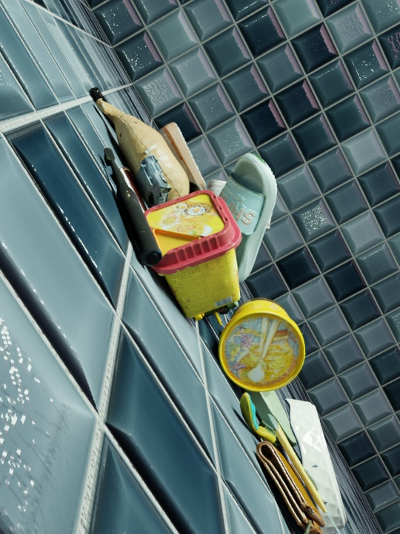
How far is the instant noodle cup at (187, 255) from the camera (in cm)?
85.1
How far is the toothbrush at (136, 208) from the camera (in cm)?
82.6
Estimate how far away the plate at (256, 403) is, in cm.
112.7
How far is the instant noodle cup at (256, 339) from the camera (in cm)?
98.0
